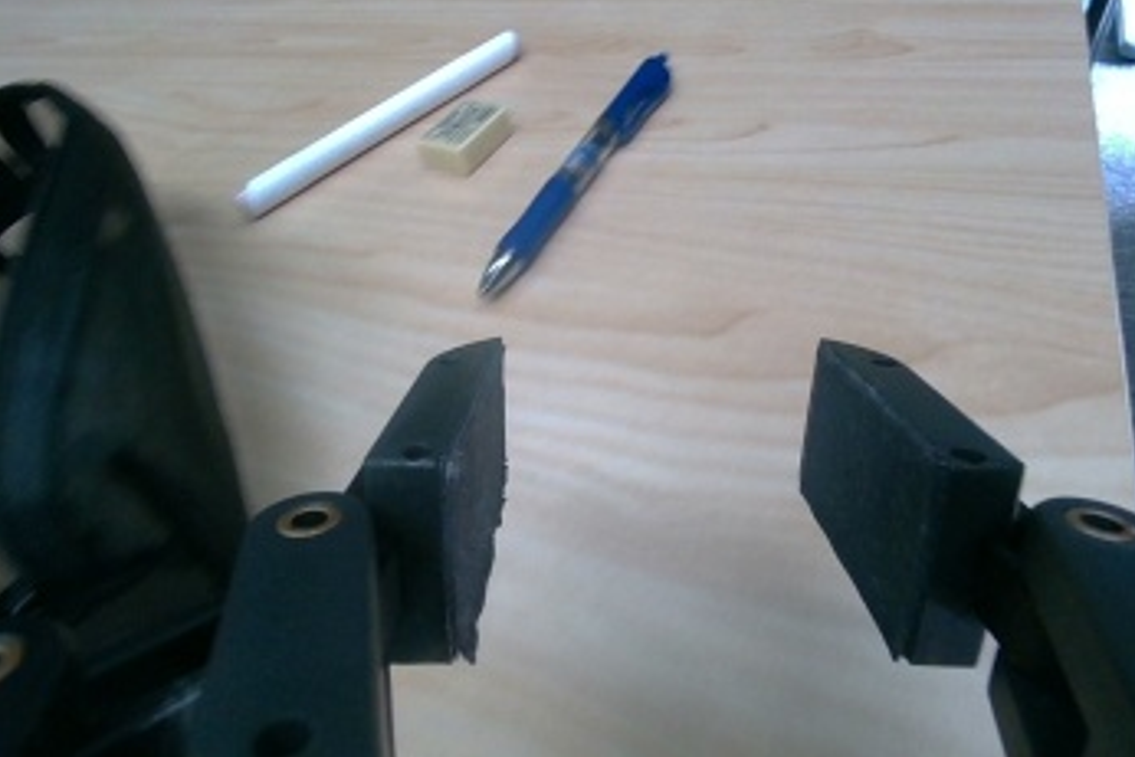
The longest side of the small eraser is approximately 3.7 centimeters.
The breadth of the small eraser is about 2.3 centimeters.
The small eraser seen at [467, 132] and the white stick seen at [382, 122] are 4.9 centimeters apart.
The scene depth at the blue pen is 25.2 centimeters.
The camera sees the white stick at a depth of 29.8 centimeters.
